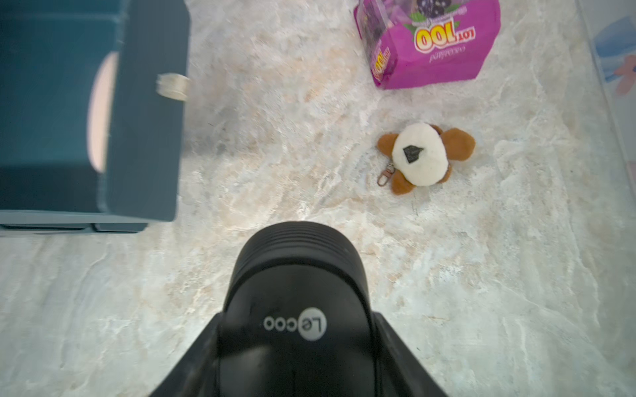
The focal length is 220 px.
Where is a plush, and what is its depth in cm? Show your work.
Pixel: (420, 149)
Edges: (415, 124), (433, 184)
Size in the image = √((433 − 415)² + (184 − 124)²) = 63 px
Real size ≈ 7.5 cm
Depth = focal length × real size / size in the image = 220 × 7.5 / 63 = 26.2 cm
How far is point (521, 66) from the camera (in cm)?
31.7
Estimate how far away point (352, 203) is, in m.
0.304
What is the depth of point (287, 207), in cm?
31.1
